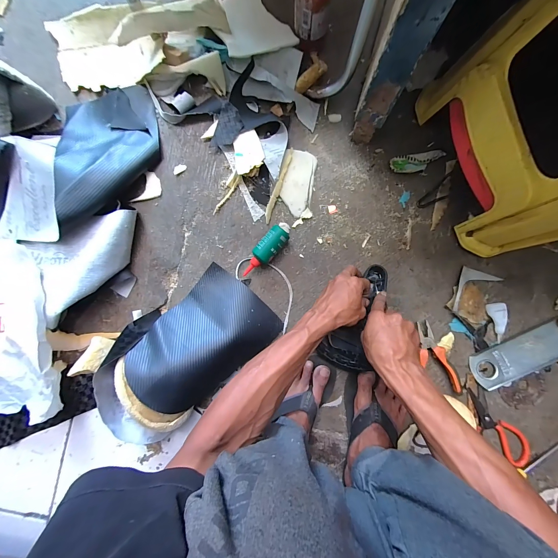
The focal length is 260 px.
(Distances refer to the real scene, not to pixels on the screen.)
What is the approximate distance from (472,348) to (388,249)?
10.59 inches

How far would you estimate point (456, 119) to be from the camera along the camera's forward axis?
1.451 ft

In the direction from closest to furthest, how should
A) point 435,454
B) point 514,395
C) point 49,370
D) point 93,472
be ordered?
point 93,472 → point 435,454 → point 49,370 → point 514,395

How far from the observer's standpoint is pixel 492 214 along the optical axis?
0.447 metres

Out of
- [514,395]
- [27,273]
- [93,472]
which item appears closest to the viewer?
[93,472]

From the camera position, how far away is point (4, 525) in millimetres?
537

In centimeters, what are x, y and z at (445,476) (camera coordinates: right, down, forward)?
(18.8, 22.3, 29.5)

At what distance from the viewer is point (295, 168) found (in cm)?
54.2

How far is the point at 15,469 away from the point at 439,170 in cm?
106.1

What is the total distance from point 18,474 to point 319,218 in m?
0.809

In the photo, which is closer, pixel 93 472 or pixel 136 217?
pixel 93 472

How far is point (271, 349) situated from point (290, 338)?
0.034m

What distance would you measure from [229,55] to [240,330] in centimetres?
53.4

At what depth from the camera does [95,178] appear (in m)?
0.493

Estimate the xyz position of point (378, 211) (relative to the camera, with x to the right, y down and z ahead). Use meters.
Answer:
(0.210, -0.142, 0.551)

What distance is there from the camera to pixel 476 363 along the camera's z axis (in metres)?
0.541

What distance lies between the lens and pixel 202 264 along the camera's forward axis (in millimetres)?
556

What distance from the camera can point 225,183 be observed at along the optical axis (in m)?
0.548

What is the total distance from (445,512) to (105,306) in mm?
638

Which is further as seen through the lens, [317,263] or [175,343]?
[317,263]

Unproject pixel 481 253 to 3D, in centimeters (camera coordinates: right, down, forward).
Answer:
(40.7, -5.1, 52.5)

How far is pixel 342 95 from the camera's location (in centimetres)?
54.5

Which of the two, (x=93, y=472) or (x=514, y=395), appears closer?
(x=93, y=472)
